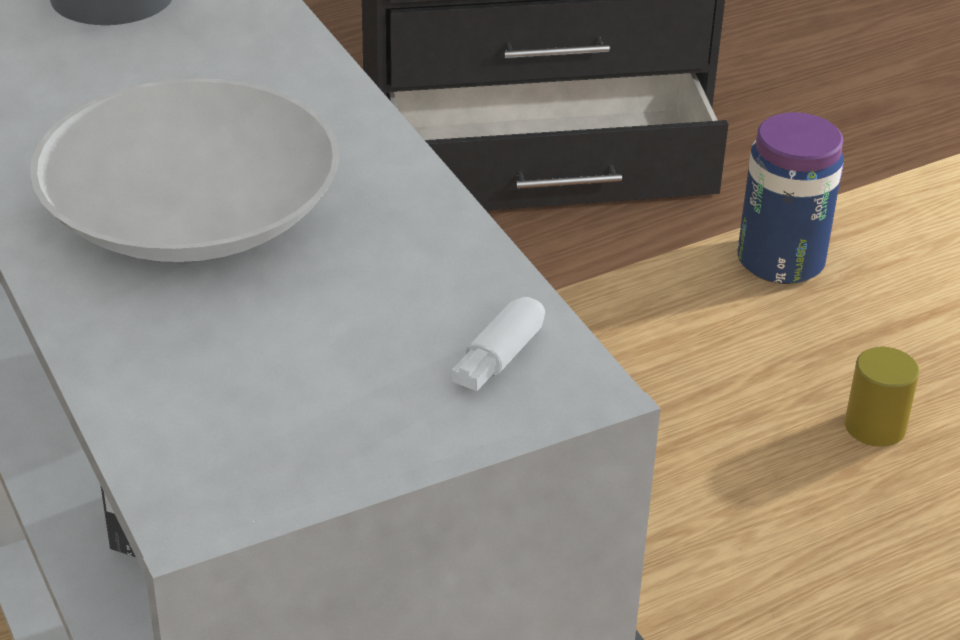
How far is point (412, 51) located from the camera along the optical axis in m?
2.783

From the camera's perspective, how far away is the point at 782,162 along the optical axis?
57.80 inches

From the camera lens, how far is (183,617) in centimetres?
67.1

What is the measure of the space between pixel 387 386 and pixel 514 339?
55mm

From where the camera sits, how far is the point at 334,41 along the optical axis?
0.952 meters

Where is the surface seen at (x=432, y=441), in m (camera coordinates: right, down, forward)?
(-0.019, 0.048, 0.712)

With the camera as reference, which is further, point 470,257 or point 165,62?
point 165,62

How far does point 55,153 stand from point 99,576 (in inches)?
9.68

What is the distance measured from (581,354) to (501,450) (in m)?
0.069

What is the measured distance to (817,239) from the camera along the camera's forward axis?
1514 millimetres

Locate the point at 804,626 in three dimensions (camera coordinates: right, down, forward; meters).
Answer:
(0.222, 0.209, 1.242)

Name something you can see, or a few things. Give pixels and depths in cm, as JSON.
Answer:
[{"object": "cylinder", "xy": [881, 396], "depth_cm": 135.4}]

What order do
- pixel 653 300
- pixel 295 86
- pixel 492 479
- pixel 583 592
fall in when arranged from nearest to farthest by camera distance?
1. pixel 492 479
2. pixel 583 592
3. pixel 295 86
4. pixel 653 300

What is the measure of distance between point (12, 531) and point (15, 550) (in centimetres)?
1.4

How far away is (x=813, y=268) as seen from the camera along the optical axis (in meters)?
1.534

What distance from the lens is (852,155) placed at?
299.2cm

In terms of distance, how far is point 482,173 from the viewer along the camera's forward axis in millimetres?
2777

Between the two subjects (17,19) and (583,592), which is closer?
(583,592)
